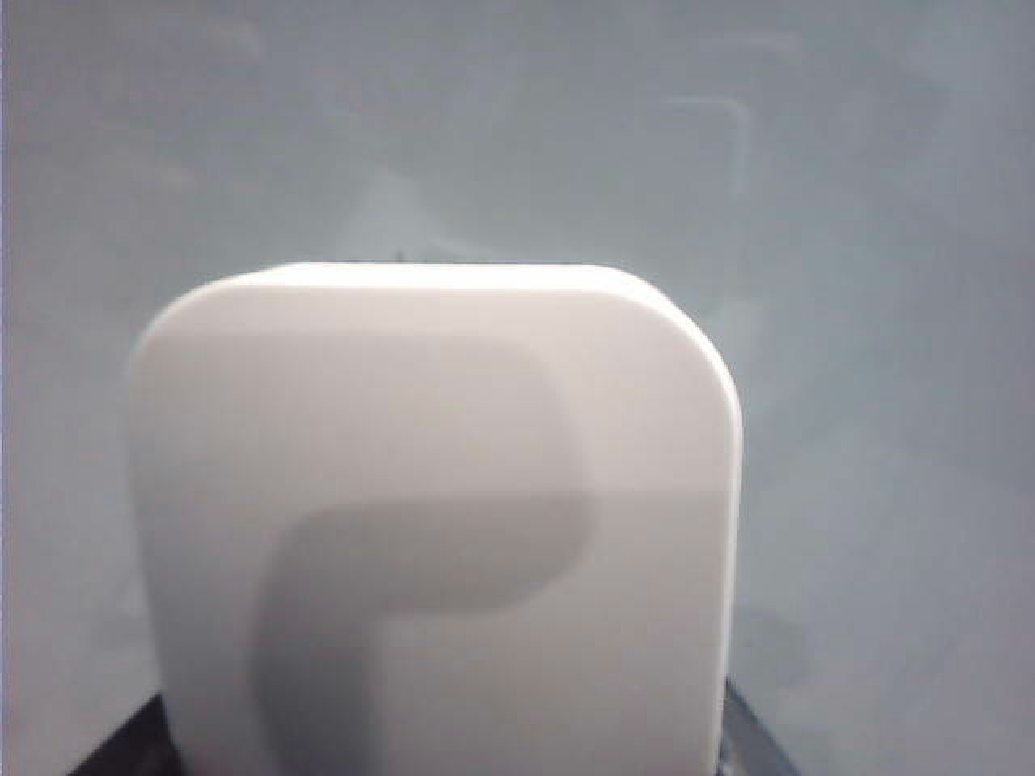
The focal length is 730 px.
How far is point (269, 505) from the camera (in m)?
0.077
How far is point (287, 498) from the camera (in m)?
0.077
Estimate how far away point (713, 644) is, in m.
0.084
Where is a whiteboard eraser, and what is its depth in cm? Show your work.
Pixel: (437, 485)
Edge pixels: (136, 519), (736, 519)
Size in pixels = 736 − 136 = 600 px
True size ≈ 6.3 cm
Depth = focal length × true size / size in pixels = 730 × 6.3 / 600 = 7.7 cm
